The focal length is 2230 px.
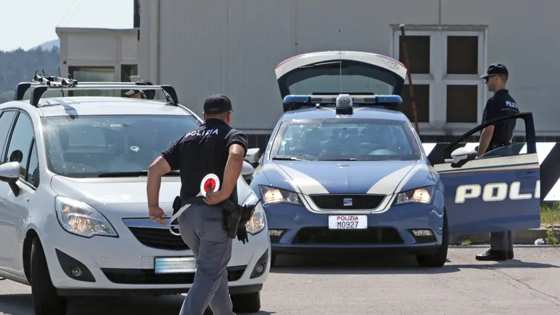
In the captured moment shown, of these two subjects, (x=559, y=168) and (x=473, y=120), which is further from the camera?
(x=473, y=120)

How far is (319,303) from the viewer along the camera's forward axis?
56.0ft

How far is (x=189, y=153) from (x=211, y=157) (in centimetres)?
17

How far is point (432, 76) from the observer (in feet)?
123

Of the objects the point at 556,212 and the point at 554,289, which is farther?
the point at 556,212

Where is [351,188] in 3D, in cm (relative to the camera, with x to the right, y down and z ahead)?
(68, 29, 2109)

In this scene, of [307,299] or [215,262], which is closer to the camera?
[215,262]

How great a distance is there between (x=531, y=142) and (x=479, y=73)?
46.3ft

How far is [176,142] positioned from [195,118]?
5.07 meters

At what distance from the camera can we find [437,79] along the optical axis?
37.4m

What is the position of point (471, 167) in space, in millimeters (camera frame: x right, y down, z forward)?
(1970, 107, 23047)

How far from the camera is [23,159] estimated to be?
17250mm

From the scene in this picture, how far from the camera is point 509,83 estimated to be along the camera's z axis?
3666 centimetres

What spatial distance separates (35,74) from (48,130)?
9.13 feet

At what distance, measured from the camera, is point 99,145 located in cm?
1714

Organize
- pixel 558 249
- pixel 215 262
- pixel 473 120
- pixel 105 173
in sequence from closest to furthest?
pixel 215 262 < pixel 105 173 < pixel 558 249 < pixel 473 120

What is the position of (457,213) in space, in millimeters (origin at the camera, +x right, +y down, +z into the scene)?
(1830, 582, 23109)

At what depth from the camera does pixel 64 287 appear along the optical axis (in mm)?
14953

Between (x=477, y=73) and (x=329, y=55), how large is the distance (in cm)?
1007

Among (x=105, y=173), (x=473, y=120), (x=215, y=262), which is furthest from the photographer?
(x=473, y=120)

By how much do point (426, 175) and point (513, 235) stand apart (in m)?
5.52

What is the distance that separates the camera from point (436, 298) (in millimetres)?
17531

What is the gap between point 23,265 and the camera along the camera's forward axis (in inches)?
627
